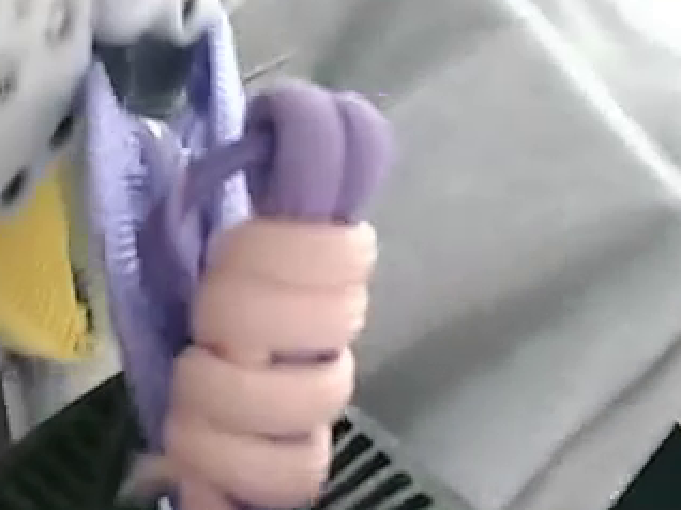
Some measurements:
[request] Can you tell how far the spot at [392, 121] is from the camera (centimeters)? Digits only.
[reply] 71.3
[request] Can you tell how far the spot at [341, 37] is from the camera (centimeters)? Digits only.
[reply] 73.3
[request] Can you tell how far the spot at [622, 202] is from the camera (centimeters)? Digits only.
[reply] 69.8
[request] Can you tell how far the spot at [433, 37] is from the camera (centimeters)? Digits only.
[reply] 70.7
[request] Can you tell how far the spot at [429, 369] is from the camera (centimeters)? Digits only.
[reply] 76.8
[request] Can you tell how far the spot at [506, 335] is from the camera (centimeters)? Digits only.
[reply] 74.6
